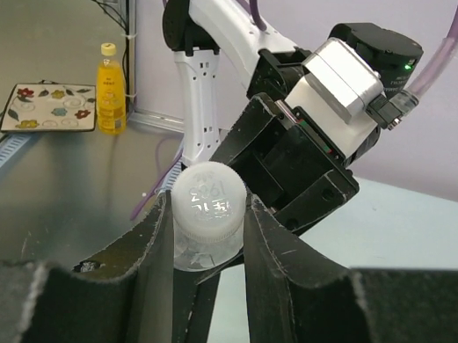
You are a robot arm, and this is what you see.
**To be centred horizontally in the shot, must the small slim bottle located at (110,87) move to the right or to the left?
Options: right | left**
right

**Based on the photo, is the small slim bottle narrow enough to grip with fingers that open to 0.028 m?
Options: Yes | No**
No

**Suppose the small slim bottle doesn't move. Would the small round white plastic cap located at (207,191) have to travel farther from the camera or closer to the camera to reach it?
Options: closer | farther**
farther

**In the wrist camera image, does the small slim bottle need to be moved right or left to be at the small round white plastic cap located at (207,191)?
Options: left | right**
right

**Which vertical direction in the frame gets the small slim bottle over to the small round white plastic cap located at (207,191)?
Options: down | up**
down

